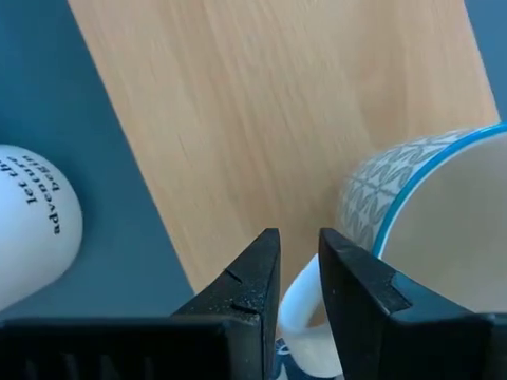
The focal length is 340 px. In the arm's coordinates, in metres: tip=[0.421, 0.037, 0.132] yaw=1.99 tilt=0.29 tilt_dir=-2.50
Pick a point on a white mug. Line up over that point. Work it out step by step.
White mug: pixel (12, 222)
Where the gripper would land: (305, 212)
Gap right in the image ≈ -0.147 m
Gap up in the image ≈ -0.001 m
Image right, in the arm's axes = (cos(yaw), sin(yaw)) = (cos(1.99), sin(1.99)) = (-0.407, 0.913)
Image up, in the arm's axes = (-sin(yaw), cos(yaw)) = (-0.913, -0.407)
Move = gap right × image right + gap up × image up = -0.147 × (-0.407, 0.913) + (-0.001) × (-0.913, -0.407) = (0.061, -0.134) m
Goal = tip + move = (0.421, 0.037) + (0.061, -0.134) = (0.482, -0.097) m
Distance to move = √(0.061² + (-0.134)²) = 0.147 m
Lined up to begin with (within 0.02 m)? 0.147 ≥ 0.02, so no
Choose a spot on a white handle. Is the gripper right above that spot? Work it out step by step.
White handle: pixel (310, 341)
Where the gripper would land: (305, 212)
Gap right in the image ≈ 0.000 m
Gap up in the image ≈ -0.036 m
Image right, in the arm's axes = (cos(yaw), sin(yaw)) = (cos(1.99), sin(1.99)) = (-0.407, 0.913)
Image up, in the arm's axes = (-sin(yaw), cos(yaw)) = (-0.913, -0.407)
Move = gap right × image right + gap up × image up = 0.000 × (-0.407, 0.913) + (-0.036) × (-0.913, -0.407) = (0.033, 0.015) m
Goal = tip + move = (0.421, 0.037) + (0.033, 0.015) = (0.454, 0.052) m
Distance to move = √(0.033² + 0.015²) = 0.036 m
Lined up (within 0.02 m)? 0.036 ≥ 0.02, so no
